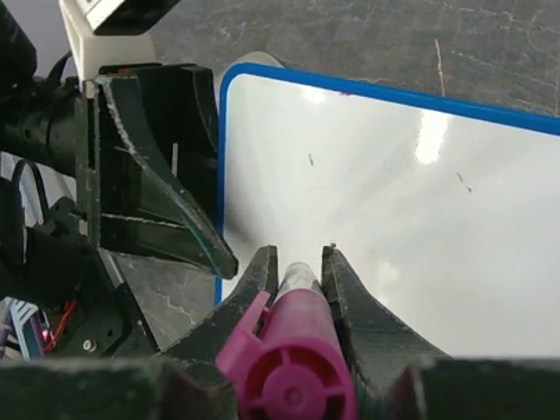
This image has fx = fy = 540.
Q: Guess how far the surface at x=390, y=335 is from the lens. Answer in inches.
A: Roughly 3 inches from the viewpoint.
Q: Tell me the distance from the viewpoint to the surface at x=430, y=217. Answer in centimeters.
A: Roughly 23 centimeters.
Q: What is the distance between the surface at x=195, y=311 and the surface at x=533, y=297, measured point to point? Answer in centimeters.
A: ~29 centimeters
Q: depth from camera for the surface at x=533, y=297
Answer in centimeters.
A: It's about 21 centimeters away.
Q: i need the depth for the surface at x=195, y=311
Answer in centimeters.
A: About 44 centimeters from the camera.
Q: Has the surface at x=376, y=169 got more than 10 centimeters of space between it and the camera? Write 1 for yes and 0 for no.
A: 1
